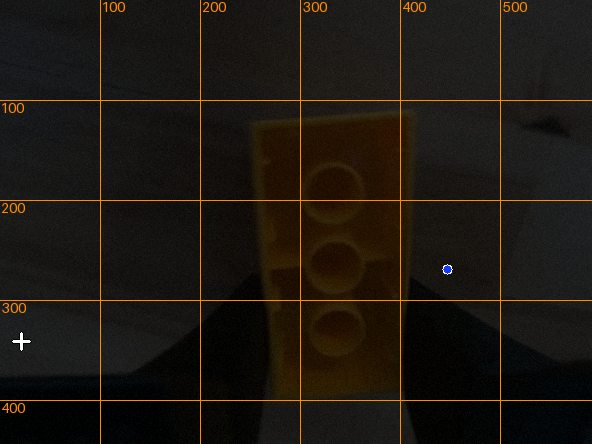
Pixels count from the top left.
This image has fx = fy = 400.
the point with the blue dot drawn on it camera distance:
11.8 centimeters
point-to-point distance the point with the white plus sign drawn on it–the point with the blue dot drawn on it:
13.1 centimeters
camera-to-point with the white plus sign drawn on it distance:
12.0 centimeters
